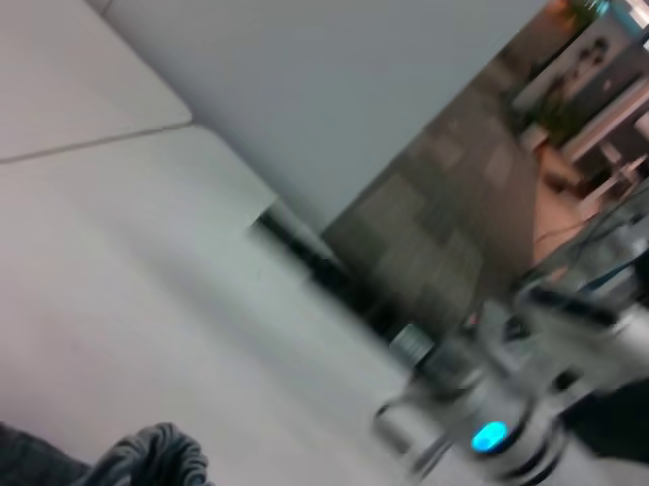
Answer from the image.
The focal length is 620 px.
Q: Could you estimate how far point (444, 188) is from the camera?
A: ~3.39 metres
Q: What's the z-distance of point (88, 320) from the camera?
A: ~0.44 metres
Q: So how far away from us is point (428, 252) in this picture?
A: ~2.64 metres
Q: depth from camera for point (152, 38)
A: ~0.78 metres
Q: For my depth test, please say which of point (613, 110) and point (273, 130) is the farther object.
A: point (613, 110)
